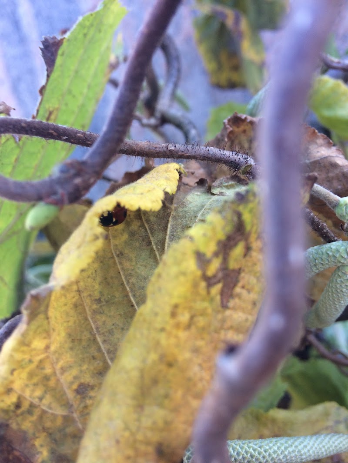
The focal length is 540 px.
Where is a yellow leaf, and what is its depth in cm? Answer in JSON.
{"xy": [98, 234], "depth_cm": 7.5}
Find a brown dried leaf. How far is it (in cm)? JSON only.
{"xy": [237, 134], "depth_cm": 11.6}
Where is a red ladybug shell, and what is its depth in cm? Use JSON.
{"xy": [113, 216], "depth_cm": 9.0}
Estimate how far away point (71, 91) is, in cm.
11.8
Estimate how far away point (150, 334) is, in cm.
7.2
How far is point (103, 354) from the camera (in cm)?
8.7
